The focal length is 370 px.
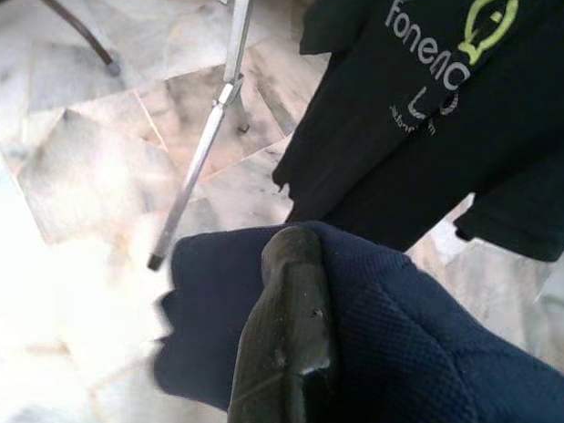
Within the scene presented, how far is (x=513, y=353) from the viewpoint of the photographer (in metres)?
0.063

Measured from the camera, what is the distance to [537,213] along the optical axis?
32.8 cm

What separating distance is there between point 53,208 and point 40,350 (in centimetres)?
27.5

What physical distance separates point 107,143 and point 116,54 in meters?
0.287

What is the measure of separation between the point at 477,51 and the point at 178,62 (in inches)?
34.36

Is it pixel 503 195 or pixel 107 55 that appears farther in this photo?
pixel 107 55

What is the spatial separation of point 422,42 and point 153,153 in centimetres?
65.6

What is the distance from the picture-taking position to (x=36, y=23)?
3.044 ft

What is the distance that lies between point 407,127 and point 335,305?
42.4cm

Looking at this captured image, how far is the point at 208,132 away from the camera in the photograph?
654mm

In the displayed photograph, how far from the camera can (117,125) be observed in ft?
2.882

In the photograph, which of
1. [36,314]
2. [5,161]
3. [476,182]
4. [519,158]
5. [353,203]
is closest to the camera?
[519,158]

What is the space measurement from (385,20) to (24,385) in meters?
0.777

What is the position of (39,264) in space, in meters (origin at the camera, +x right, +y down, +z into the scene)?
(-0.455, 0.100, 0.696)

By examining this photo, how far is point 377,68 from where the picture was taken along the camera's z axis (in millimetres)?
491

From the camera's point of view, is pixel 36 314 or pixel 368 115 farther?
pixel 36 314

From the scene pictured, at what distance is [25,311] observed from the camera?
25.77 inches

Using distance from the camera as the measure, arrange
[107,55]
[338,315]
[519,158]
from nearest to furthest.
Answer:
[338,315], [519,158], [107,55]

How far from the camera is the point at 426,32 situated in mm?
413

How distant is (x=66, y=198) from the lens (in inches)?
30.20

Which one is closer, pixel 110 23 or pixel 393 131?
pixel 393 131

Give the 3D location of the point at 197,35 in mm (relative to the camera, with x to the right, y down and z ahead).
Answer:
(-258, -537, 1123)

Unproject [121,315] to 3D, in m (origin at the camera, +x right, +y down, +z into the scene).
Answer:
(-0.303, 0.198, 0.701)
